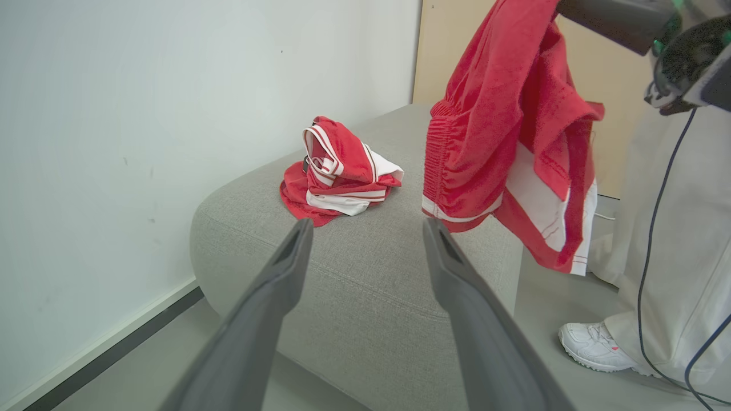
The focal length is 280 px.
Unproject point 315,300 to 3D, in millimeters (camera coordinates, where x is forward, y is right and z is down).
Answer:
(383, -71, 117)

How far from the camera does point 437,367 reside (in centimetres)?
33.1

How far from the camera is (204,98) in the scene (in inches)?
22.59

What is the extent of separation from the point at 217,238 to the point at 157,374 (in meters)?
0.339

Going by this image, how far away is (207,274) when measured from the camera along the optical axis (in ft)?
1.625

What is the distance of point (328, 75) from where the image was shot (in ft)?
2.936

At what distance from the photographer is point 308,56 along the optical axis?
2.595 ft

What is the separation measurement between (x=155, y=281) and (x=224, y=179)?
10.68 inches

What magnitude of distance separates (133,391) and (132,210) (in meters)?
0.349

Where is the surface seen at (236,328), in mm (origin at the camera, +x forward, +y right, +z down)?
(65, -31, 27)

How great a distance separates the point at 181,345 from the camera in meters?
0.587

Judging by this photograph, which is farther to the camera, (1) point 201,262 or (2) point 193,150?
(2) point 193,150

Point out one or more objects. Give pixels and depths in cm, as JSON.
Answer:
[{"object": "grey seat", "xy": [365, 274], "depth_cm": 36.8}, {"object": "white shoe", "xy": [600, 346], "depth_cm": 56.0}]

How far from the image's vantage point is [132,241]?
0.524 metres

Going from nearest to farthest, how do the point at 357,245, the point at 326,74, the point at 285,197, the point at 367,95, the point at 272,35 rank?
the point at 357,245 < the point at 285,197 < the point at 272,35 < the point at 326,74 < the point at 367,95

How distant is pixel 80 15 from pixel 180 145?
24.5cm

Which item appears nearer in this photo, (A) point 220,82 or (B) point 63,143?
(B) point 63,143

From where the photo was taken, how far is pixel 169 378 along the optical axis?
1.714 feet
